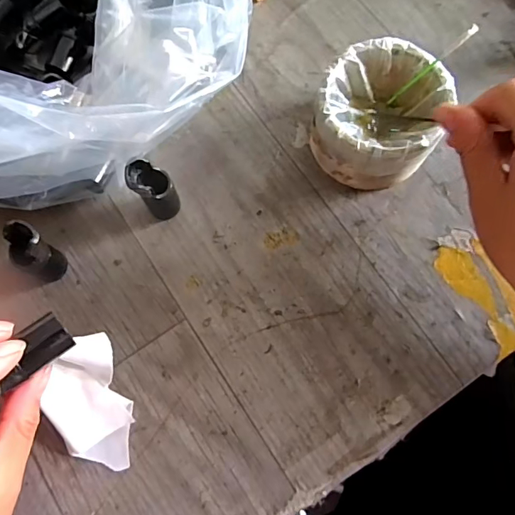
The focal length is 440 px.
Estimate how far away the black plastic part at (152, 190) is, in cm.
28.7
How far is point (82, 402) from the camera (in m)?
0.256
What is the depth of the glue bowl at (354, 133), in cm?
29.7
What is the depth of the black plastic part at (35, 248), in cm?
27.7
